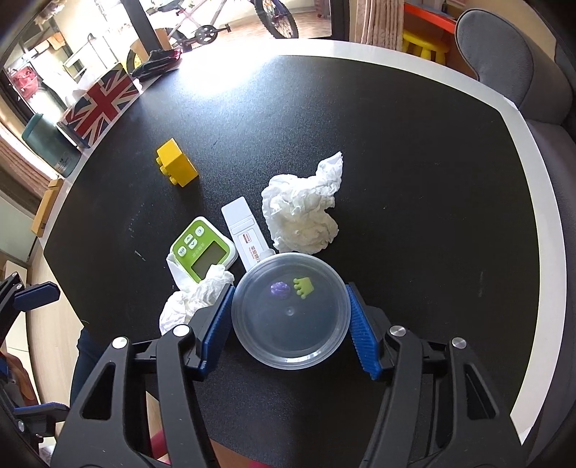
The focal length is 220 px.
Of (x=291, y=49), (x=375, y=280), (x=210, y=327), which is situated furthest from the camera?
(x=291, y=49)

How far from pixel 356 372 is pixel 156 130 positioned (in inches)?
13.17

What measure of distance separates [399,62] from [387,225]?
0.293m

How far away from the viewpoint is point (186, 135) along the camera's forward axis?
8.45 inches

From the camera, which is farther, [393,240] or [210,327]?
[393,240]

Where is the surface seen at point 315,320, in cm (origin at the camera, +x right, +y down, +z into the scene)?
(1.4, 4.3, 10.3)

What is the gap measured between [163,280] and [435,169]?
0.791 ft

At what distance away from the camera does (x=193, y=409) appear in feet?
0.142

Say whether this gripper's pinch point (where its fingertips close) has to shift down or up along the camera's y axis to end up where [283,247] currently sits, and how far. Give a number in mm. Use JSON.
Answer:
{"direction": "up", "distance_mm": 28}

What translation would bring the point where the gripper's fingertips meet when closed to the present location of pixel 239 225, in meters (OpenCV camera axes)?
(-0.033, -0.042, 0.018)

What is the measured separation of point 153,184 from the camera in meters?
0.193

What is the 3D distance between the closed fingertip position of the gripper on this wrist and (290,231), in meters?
0.038

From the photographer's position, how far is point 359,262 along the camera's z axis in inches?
5.35

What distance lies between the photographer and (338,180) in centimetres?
13.7

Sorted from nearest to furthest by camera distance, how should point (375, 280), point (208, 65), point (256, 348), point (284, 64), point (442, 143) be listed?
point (256, 348) → point (375, 280) → point (442, 143) → point (284, 64) → point (208, 65)

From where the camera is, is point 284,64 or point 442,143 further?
point 284,64

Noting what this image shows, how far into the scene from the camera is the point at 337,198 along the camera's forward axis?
6.13 inches

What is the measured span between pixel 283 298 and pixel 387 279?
0.223 ft

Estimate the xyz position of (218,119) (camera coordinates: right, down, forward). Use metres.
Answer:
(-0.077, -0.127, 0.215)

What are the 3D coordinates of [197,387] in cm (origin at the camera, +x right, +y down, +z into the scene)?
(-6.2, 10.6, 11.6)

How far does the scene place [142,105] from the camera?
287 mm

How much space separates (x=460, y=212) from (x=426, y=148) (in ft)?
0.223

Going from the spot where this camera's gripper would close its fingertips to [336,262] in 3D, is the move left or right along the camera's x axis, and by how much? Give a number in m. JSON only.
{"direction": "right", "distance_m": 0.030}

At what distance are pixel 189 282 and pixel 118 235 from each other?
11.5cm

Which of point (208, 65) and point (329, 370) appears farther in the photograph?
point (208, 65)

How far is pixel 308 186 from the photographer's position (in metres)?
0.127

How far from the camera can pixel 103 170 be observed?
0.230 metres
